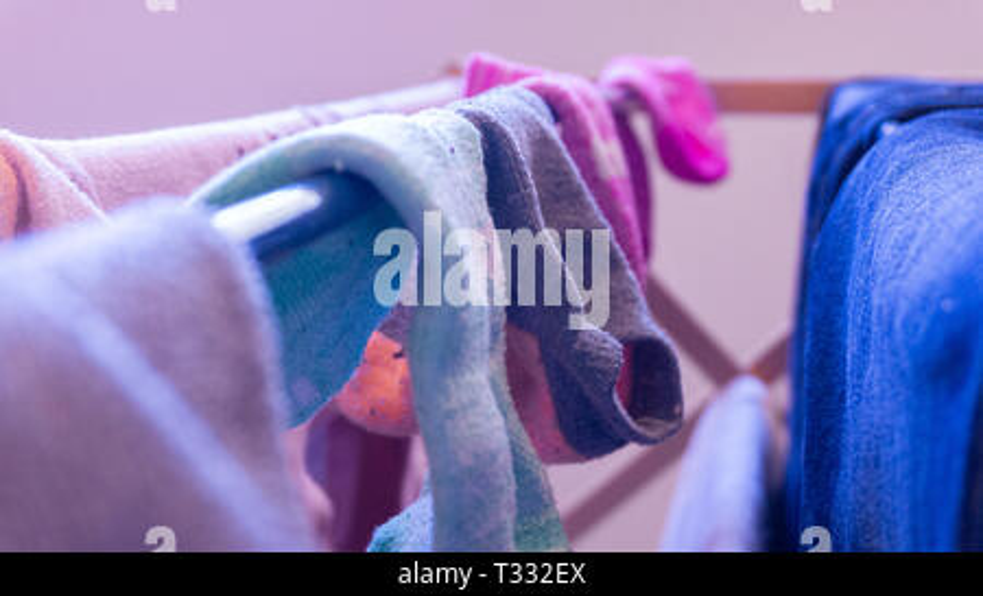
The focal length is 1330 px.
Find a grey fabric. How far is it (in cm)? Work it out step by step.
Pixel: (564, 350)
Endpoints: (499, 92), (638, 442)
Size in the image = sqrt((638 - 499)^2 + (442 - 92)^2) = 377 px
True size ≈ 15.7 cm
Depth = focal length * true size / size in the image = 1330 * 15.7 / 377 = 55.4 cm
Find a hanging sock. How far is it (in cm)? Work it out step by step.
Pixel: (437, 332)
Endpoints: (333, 127), (499, 546)
Size in the image = sqrt((499 - 333)^2 + (546 - 127)^2) = 451 px
True size ≈ 14.3 cm
Depth = focal length * true size / size in the image = 1330 * 14.3 / 451 = 42.2 cm
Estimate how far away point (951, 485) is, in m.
0.373
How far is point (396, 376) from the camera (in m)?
0.603
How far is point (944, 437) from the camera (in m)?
0.375
